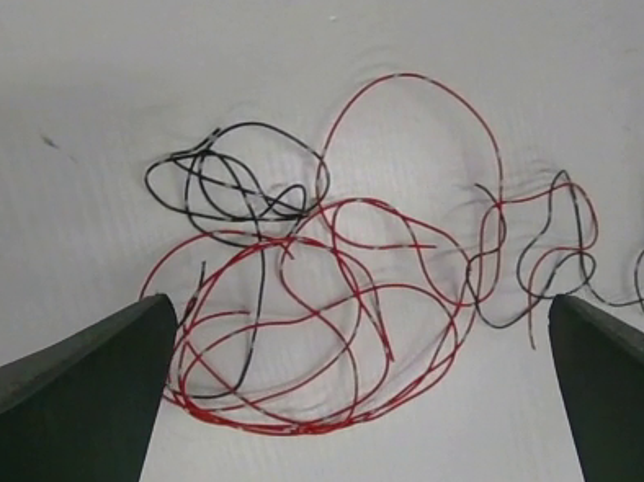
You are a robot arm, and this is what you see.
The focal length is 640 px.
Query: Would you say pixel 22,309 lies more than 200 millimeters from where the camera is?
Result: yes
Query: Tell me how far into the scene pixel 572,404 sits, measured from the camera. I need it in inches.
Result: 5.2 inches
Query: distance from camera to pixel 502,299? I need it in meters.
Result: 0.329 meters
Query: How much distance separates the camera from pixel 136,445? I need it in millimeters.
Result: 128 millimeters
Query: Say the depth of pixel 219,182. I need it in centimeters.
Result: 28.6 centimeters
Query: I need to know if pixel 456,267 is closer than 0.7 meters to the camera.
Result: yes
